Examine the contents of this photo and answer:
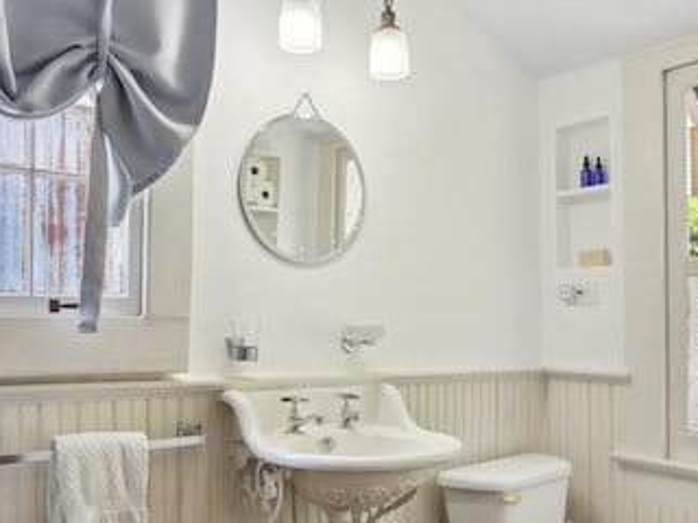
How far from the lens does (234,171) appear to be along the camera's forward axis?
197cm

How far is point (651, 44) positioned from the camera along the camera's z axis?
2.45m

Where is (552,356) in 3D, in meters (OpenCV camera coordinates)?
(0.80, 0.38, 2.65)

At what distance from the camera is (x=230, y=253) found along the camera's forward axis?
6.36 ft

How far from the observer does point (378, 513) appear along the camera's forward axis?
183cm

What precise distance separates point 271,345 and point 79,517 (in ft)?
2.37

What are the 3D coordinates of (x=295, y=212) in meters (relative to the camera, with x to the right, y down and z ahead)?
(-0.17, -0.15, 2.09)

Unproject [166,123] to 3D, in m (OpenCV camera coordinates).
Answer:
(-0.45, -0.34, 1.69)

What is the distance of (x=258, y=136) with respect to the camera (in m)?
2.02

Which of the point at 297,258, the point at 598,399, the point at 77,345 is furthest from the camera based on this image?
the point at 598,399

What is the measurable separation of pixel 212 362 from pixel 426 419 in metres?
0.80

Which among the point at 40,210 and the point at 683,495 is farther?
the point at 683,495

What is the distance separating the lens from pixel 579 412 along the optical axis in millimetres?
2536

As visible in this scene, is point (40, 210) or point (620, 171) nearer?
point (40, 210)

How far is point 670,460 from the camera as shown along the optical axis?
7.51 ft

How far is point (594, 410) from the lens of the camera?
8.16 ft

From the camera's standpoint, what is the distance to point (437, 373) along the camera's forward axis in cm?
232

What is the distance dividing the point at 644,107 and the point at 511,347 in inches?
38.2

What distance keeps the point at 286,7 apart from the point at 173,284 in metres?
0.78

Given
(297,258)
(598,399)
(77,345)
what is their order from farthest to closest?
1. (598,399)
2. (297,258)
3. (77,345)

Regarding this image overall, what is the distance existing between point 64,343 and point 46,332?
0.05 meters

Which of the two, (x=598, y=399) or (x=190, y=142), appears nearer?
(x=190, y=142)

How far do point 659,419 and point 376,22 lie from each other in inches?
65.4
